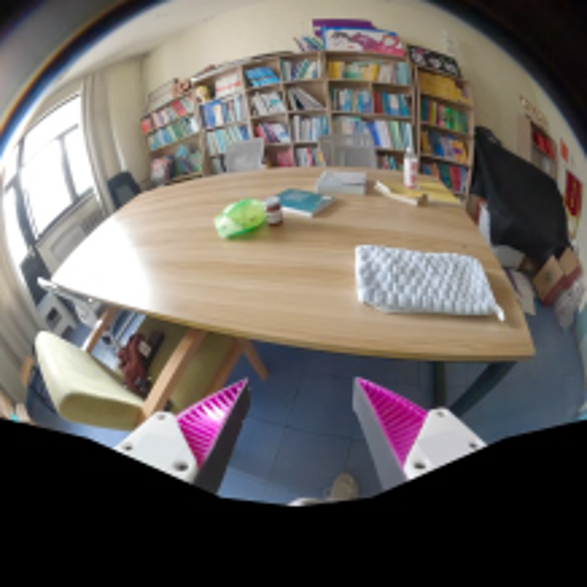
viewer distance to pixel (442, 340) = 38.5 centimetres
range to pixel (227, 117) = 191.7 centimetres
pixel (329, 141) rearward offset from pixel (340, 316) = 103.6 centimetres
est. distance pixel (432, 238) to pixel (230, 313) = 62.9 centimetres
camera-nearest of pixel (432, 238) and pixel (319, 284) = pixel (319, 284)
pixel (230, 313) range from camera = 50.7 centimetres
